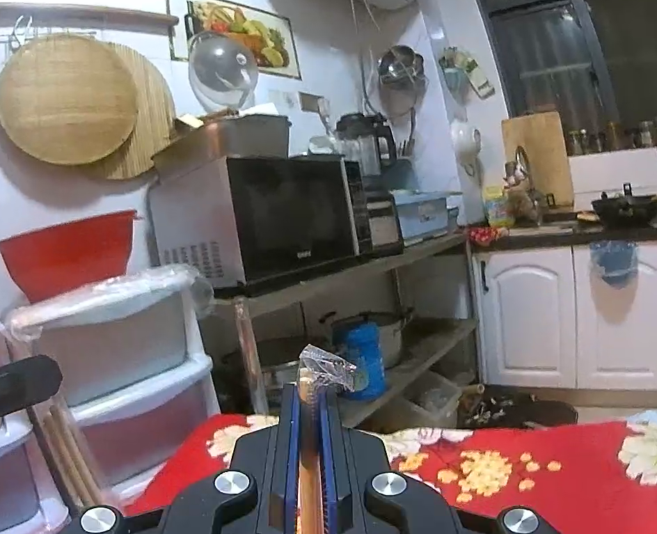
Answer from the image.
Is pixel (217,89) located more distant from the camera compared to pixel (30,338)?
Answer:
yes
Say the depth of pixel (441,124).
Answer:
approx. 193.2 centimeters
please estimate depth for pixel (232,379)
Answer:
approx. 94.6 centimeters
